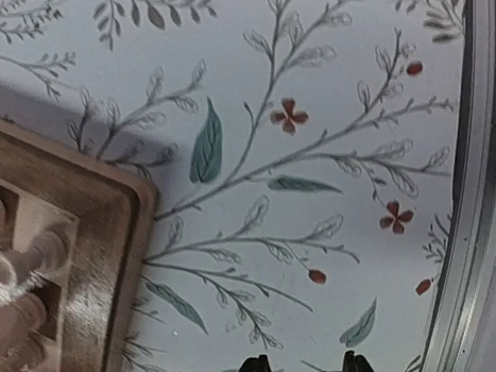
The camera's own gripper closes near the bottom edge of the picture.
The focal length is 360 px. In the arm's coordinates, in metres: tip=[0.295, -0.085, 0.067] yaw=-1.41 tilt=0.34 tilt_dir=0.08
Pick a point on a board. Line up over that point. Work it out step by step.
Board: at (50, 187)
Where the gripper would land: (298, 291)
Offset right in the picture ~ -0.099 m
Offset up in the picture ~ 0.051 m
Picture right, in the arm's axes = (cos(yaw), sin(yaw)) = (cos(-1.41), sin(-1.41)) = (0.160, -0.987)
Picture up, in the arm's axes = (-sin(yaw), cos(yaw)) = (0.987, 0.160)
Move = offset right * picture right + offset up * picture up = -0.099 * (0.160, -0.987) + 0.051 * (0.987, 0.160) = (0.034, 0.106) m
Goal = tip + move = (0.295, -0.085) + (0.034, 0.106) = (0.329, 0.021) m
Length of the move = sqrt(0.034**2 + 0.106**2) = 0.111 m
Lined up already (within 0.02 m)? 0.111 >= 0.02, so no
